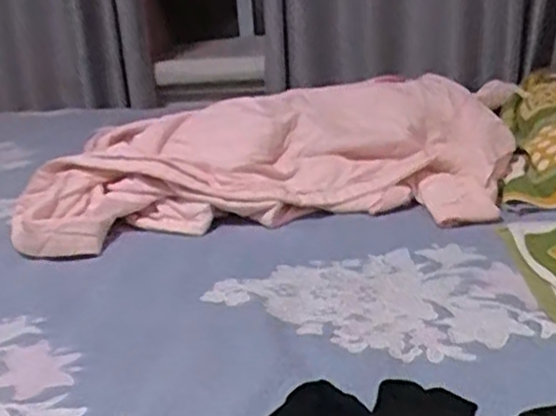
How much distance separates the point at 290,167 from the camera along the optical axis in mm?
1243

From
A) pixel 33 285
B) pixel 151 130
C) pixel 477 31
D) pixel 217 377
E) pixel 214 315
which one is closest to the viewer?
pixel 217 377

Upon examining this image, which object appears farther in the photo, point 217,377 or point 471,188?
point 471,188

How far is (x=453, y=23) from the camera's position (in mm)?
2300

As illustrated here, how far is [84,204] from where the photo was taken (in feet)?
3.911

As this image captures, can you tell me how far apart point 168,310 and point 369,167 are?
46.2 cm

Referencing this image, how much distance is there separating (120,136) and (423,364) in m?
0.758

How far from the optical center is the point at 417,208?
1.159 m

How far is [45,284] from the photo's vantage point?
1087 mm

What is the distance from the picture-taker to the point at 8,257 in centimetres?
110.3

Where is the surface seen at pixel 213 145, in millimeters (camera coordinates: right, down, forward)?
(-113, -110, 1270)

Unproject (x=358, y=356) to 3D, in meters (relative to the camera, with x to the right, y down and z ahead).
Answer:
(0.091, 0.169, 0.822)

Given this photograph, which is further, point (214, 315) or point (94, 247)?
point (94, 247)

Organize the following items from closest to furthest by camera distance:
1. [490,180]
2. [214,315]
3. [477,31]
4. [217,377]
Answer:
[217,377]
[214,315]
[490,180]
[477,31]

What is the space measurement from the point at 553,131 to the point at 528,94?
23.4 centimetres

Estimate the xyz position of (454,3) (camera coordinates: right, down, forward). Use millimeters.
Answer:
(553, -642, 2265)

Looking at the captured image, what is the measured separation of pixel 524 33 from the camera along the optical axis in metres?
2.173

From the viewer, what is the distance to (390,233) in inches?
43.49

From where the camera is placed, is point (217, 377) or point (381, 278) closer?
point (217, 377)

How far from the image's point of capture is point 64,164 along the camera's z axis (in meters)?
1.186

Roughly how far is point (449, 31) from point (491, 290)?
5.148 ft

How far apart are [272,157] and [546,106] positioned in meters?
0.542

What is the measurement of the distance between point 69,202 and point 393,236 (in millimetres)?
517
